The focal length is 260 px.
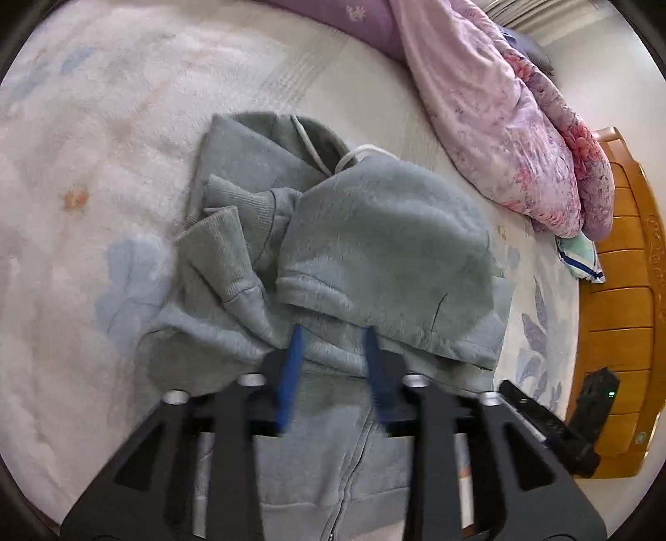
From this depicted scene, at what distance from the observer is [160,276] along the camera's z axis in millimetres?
168

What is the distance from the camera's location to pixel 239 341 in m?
0.170

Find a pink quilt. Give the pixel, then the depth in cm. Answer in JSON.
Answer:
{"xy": [499, 104], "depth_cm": 34.4}

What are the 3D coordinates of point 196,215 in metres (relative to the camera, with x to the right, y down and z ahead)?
(-0.107, -0.040, 0.176)

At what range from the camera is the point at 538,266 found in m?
0.498

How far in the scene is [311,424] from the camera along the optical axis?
0.662 ft

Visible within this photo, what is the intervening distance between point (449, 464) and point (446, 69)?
0.504 meters

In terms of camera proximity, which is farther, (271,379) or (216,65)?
(216,65)

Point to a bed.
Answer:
(104, 137)

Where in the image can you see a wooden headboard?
(615, 300)

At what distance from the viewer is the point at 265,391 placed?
0.244 feet

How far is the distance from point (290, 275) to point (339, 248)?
0.136ft

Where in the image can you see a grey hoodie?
[386,232]

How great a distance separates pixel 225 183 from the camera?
0.176 meters

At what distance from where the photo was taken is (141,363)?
0.480ft

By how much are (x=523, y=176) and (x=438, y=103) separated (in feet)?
0.690

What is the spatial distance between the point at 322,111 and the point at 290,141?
0.071 m

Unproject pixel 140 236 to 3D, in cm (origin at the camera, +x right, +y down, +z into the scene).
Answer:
(-15.7, -2.4, 16.3)

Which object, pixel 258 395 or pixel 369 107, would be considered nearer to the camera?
pixel 258 395

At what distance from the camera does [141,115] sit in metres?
0.163

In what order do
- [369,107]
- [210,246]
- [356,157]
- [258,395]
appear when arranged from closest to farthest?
[258,395] < [210,246] < [356,157] < [369,107]
